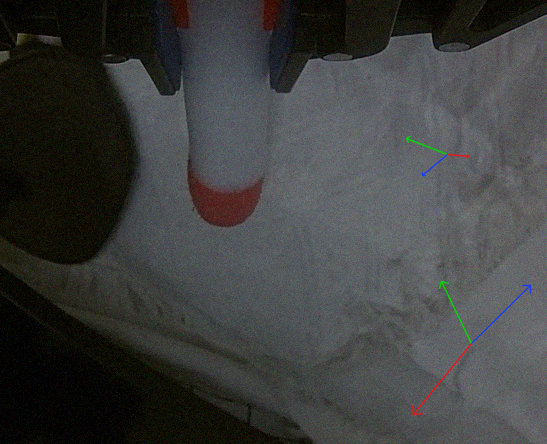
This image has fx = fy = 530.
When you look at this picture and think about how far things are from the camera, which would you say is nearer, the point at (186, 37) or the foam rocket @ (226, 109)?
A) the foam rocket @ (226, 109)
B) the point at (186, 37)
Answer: B
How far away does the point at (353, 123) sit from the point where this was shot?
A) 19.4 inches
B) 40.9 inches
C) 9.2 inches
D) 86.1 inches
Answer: C
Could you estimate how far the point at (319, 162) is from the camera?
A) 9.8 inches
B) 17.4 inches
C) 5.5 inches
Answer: A
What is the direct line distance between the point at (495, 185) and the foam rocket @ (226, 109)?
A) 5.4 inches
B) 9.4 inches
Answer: A
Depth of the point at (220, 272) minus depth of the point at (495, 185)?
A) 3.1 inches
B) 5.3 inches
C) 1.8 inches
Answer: A
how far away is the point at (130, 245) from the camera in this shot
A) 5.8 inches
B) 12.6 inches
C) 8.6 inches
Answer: B
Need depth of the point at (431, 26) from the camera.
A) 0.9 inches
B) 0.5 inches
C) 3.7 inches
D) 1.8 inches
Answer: C
